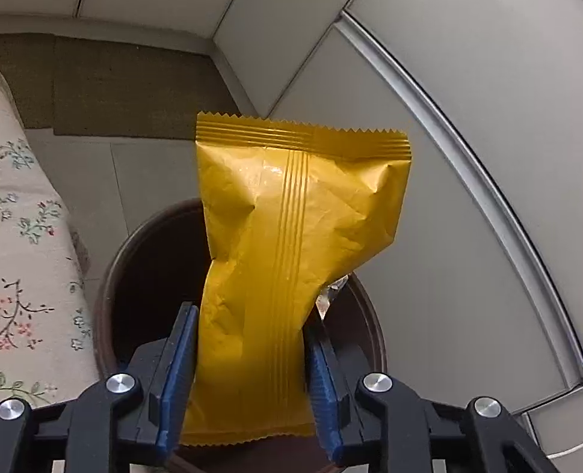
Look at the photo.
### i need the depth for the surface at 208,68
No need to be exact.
Roughly 100 cm from the viewpoint.

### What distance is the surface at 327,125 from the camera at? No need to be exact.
Its depth is about 67 cm.

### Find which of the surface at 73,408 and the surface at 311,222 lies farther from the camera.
The surface at 311,222 is deeper.

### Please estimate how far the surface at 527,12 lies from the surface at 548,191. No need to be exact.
Around 24 cm, point to point.

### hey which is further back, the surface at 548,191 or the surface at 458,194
That would be the surface at 458,194.

